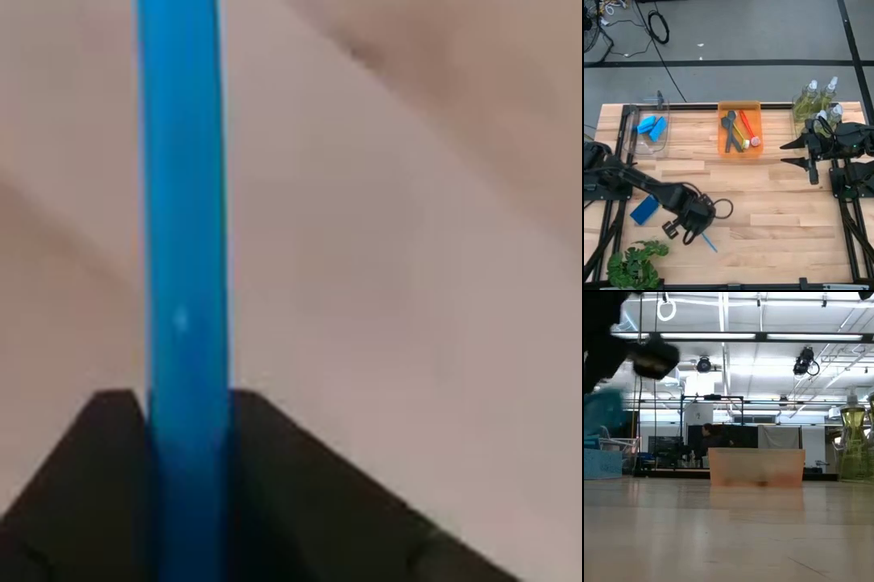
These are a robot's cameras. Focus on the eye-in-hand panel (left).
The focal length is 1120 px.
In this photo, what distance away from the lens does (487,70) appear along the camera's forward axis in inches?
6.72

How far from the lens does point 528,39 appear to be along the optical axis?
0.171 meters

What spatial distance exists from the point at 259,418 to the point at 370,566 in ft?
0.096

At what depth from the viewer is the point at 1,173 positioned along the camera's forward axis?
0.516 feet

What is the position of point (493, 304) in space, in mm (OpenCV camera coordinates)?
(30, 2, 178)

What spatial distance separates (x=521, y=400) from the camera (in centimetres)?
18.2

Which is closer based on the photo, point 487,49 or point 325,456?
point 325,456

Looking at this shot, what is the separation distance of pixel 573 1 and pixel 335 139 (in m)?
0.040

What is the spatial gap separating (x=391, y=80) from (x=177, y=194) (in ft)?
0.259

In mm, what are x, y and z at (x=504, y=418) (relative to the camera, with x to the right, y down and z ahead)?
(32, 20, 182)

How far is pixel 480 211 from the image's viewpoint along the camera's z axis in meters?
0.175

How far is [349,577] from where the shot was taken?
0.071 metres

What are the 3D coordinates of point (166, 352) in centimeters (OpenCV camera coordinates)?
(-1.1, 0.5, 9.5)

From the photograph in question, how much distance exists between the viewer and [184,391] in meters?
0.094

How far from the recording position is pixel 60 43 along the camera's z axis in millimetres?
156

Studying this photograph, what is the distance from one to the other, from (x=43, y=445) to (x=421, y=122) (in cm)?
7.4

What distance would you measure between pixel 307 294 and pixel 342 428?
0.022 m

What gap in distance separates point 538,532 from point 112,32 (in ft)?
0.336

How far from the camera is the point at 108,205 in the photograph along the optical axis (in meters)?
0.162
